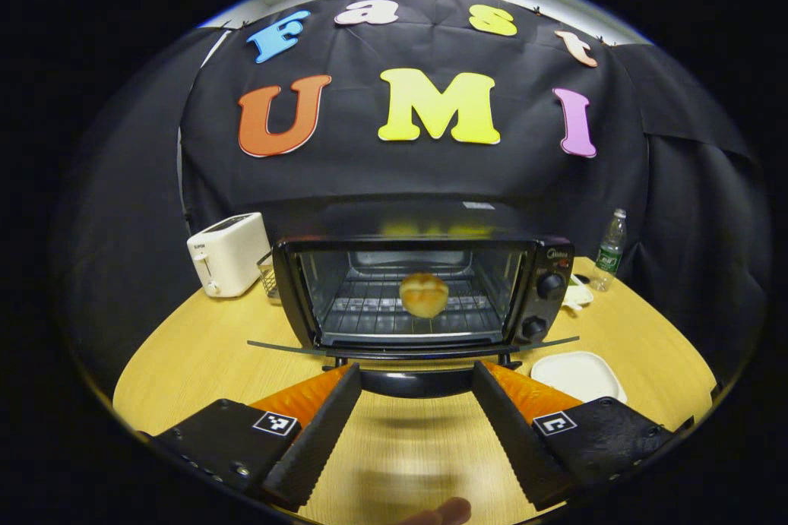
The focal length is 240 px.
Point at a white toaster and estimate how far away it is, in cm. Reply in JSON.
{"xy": [227, 244], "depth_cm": 35.5}
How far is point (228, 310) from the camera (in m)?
0.360
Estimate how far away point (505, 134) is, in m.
0.556
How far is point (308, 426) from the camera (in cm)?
6.8
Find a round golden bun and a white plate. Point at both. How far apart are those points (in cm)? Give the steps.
Round golden bun: pixel (423, 294), depth ≈ 30.2 cm
White plate: pixel (577, 373), depth ≈ 24.9 cm
Offset in the image plane ≈ 24.7 cm
Depth offset = 30.2 − 24.9 = 5.3 cm
Distance = √(offset in the image plane² + depth offset²) = √(24.7² + 5.3²) = 25.3 cm
